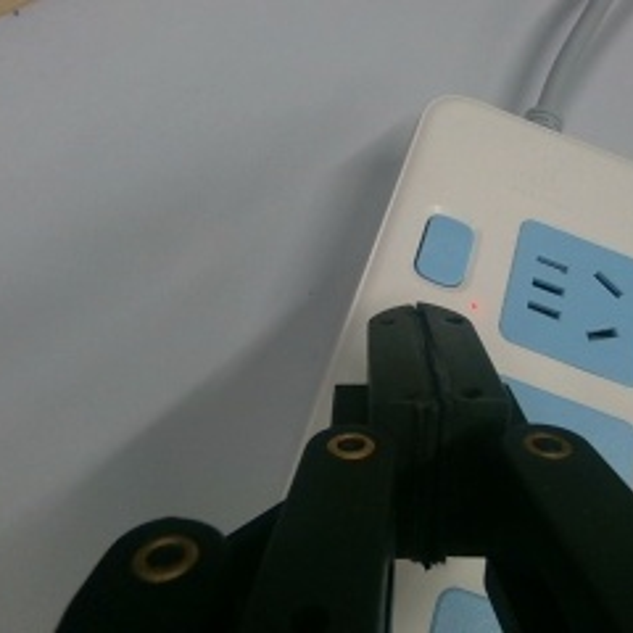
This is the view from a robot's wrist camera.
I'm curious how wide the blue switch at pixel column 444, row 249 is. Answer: roughly 1.1 cm
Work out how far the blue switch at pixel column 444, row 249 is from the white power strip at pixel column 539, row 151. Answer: roughly 4.3 cm
